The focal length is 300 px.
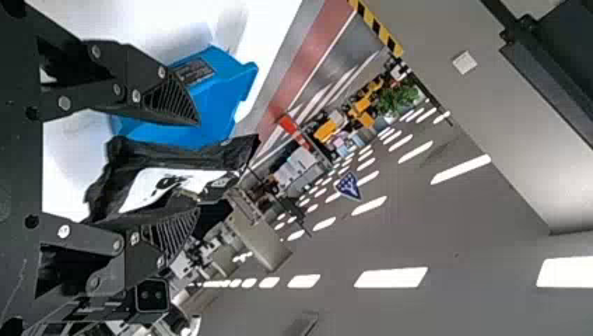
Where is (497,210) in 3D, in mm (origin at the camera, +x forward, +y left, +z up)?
(3222, -2150, -471)

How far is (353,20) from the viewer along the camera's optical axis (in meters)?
3.42

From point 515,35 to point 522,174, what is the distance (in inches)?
57.90

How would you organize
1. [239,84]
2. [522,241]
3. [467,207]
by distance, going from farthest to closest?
[467,207] → [522,241] → [239,84]

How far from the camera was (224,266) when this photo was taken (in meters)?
7.29

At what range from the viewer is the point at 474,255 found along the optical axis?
2.89m

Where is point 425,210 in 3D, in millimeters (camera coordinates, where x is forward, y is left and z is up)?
(4416, -1887, -642)

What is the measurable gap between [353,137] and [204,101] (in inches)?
380.27

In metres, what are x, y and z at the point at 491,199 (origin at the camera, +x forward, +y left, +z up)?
(3.476, -2.253, -0.378)

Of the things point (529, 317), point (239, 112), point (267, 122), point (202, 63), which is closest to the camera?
point (202, 63)

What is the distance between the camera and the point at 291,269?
5.86m

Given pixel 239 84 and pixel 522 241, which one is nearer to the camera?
pixel 239 84

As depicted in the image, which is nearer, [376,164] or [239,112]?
[239,112]

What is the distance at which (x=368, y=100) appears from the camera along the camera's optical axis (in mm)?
9884

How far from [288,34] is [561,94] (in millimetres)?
2033

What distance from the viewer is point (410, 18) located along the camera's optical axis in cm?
222.0

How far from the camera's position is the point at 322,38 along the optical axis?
3.29 m

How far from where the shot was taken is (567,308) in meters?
1.87

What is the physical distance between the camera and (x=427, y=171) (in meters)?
5.64

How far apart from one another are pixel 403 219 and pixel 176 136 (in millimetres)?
4518

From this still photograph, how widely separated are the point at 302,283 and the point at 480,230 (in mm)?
2877

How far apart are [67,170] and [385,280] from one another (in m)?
3.71

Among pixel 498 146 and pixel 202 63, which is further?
pixel 498 146
